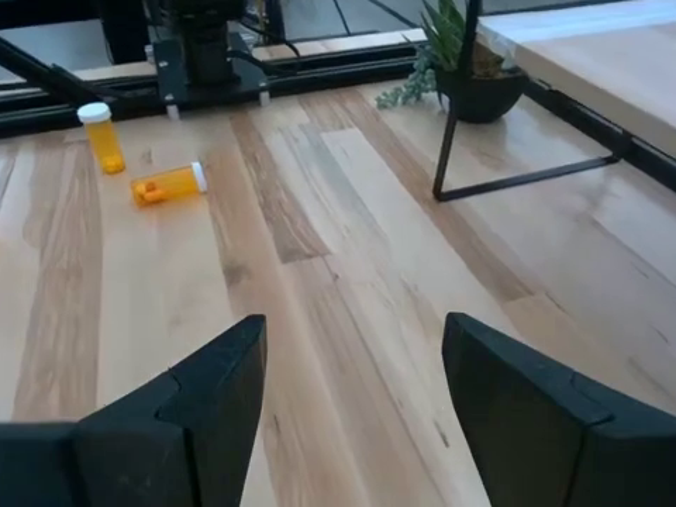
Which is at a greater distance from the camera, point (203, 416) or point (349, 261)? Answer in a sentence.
In this photo, of point (203, 416) and point (349, 261), the more distant one is point (349, 261).

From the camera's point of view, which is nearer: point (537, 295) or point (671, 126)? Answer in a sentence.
From the camera's viewpoint, the closer of point (537, 295) and point (671, 126) is point (671, 126).

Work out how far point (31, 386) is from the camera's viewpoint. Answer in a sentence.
In this image, the depth of point (31, 386) is roughly 26.3 cm.

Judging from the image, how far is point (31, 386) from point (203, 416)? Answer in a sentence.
From point (31, 386) to point (203, 416) it is 26.8 cm.

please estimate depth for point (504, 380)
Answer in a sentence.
The distance from the camera to point (504, 380) is 7.9 cm.

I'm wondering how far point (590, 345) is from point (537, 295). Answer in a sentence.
The distance separating point (537, 295) and point (590, 345) is roughly 4.8 cm.

